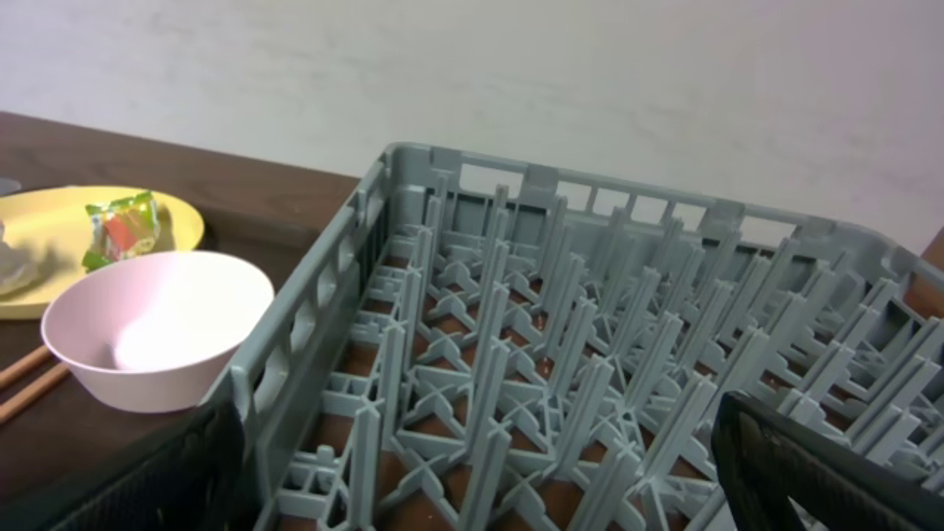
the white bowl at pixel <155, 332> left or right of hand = Left.
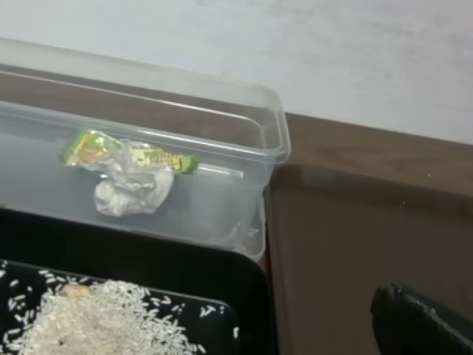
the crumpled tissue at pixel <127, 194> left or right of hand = Left.
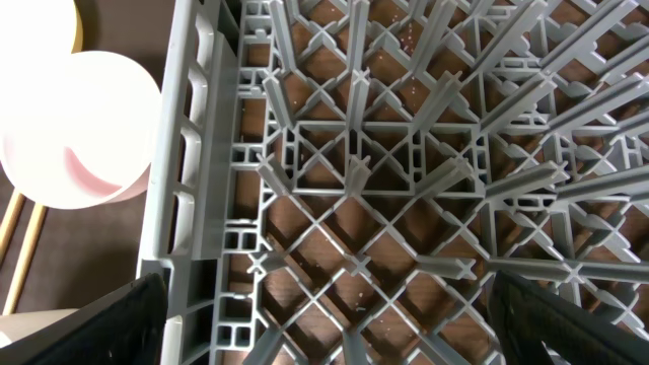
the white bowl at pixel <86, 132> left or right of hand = Left.
